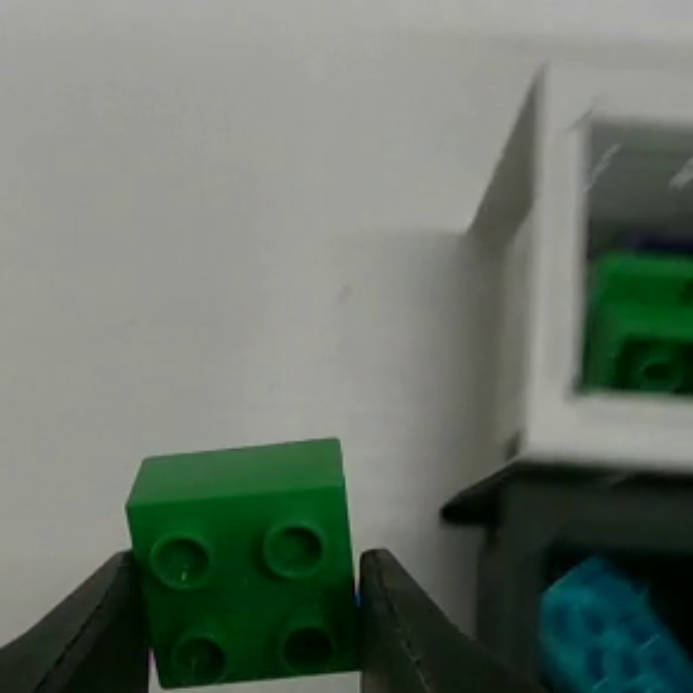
the glossy green square brick at (240, 531)_width (metres)	0.030
